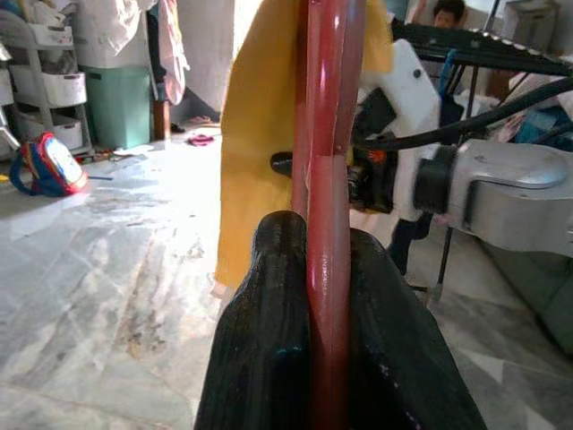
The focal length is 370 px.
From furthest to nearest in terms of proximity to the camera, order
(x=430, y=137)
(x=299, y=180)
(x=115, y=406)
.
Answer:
(x=115, y=406), (x=430, y=137), (x=299, y=180)

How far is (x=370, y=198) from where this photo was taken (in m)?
0.28

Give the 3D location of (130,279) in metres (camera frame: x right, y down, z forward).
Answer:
(-0.556, 0.226, 1.256)

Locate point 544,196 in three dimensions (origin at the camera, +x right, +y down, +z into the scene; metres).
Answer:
(0.154, -0.011, 0.217)

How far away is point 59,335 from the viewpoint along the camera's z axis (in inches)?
40.16

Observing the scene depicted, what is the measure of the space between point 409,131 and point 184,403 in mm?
909

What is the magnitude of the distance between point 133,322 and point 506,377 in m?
1.16

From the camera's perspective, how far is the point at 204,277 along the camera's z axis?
1.32 m

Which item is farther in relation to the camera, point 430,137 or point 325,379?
point 430,137

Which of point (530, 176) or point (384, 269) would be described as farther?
point (530, 176)

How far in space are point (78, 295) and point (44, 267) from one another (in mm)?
214

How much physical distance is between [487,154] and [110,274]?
4.273 feet

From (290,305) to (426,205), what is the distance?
224mm

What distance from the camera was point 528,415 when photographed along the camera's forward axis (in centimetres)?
99.7

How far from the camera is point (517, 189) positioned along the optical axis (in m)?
0.22

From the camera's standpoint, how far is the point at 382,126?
0.24 metres

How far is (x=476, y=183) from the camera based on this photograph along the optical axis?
0.23 metres

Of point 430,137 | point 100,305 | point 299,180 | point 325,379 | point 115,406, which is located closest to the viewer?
point 325,379

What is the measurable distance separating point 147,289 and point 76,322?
0.749ft

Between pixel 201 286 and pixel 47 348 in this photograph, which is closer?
pixel 47 348

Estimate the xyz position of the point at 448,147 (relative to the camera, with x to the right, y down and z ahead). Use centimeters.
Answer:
(11.2, -4.8, 25.3)

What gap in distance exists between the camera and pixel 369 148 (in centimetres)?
23.6

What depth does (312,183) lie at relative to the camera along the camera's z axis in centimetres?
7.6
